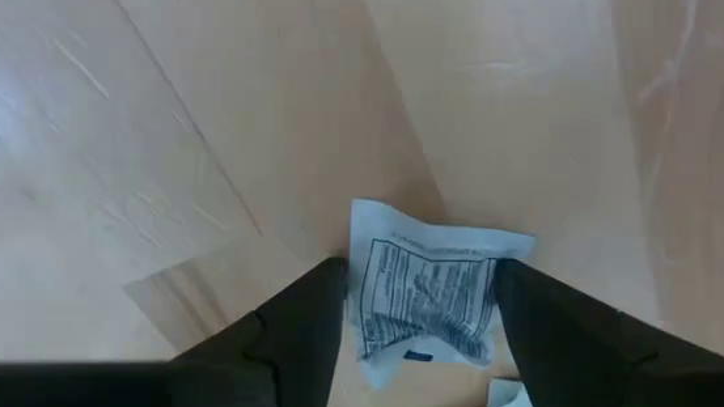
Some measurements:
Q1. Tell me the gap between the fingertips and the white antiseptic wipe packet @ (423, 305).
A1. 8 mm in a straight line.

